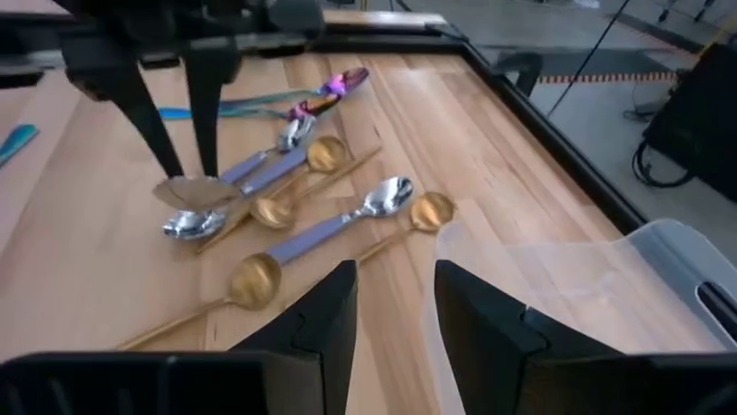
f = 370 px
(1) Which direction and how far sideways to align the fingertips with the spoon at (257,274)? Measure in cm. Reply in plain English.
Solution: Best guess: 8.7 cm left.
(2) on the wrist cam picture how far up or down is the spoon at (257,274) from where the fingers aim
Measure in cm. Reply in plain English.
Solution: Just 7.9 cm down.
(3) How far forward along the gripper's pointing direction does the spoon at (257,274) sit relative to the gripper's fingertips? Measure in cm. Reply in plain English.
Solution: Looks like 13.2 cm.
